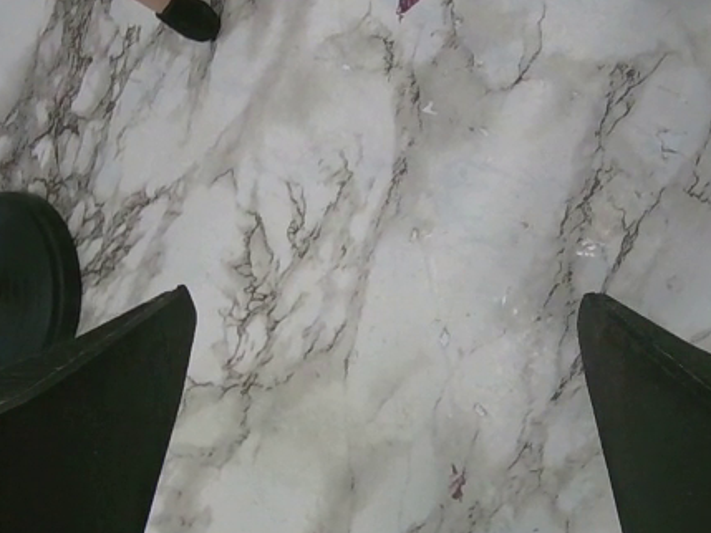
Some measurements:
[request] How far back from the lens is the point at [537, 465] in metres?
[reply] About 0.246 m
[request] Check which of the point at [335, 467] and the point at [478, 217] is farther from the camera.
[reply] The point at [335, 467]
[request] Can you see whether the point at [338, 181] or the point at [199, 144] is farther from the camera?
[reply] The point at [199, 144]
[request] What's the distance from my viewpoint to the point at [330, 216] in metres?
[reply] About 0.291 m
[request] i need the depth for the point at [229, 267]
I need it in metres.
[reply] About 0.325 m
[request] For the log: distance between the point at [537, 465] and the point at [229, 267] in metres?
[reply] About 0.170 m
